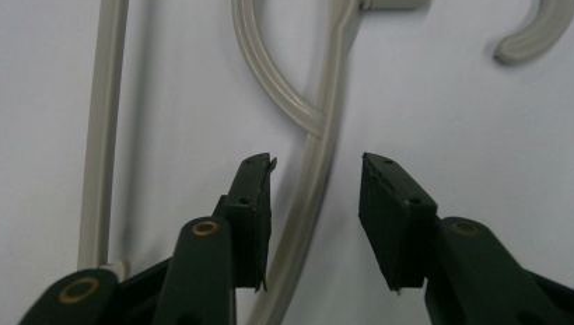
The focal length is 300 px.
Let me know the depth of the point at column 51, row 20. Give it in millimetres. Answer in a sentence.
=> The point at column 51, row 20 lies at roughly 151 millimetres from the camera.
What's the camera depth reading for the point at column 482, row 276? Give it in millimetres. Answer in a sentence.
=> From the lens, the point at column 482, row 276 is about 54 millimetres away.
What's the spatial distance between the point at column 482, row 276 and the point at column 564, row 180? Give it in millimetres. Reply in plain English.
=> Straight-line distance, the point at column 482, row 276 to the point at column 564, row 180: 89 millimetres.
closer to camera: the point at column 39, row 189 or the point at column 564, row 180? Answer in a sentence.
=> In the depth comparison of the point at column 39, row 189 and the point at column 564, row 180, the closer one is the point at column 564, row 180.
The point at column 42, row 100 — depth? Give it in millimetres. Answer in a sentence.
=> The depth of the point at column 42, row 100 is 145 millimetres.
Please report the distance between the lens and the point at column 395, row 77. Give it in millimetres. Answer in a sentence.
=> The z-distance from the camera to the point at column 395, row 77 is 124 millimetres.
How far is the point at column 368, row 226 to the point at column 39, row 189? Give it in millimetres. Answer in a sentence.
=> A straight line from the point at column 368, row 226 to the point at column 39, row 189 would be 147 millimetres long.
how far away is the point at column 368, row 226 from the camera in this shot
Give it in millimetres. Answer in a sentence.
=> The point at column 368, row 226 sits 92 millimetres from the camera.
